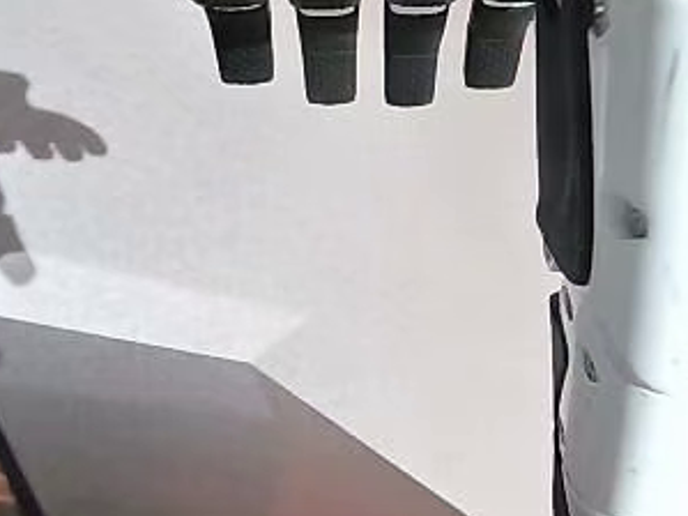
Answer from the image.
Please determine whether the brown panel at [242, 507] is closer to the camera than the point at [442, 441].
Yes.
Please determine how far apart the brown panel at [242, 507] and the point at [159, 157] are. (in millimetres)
280mm.
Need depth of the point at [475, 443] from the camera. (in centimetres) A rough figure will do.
71cm.
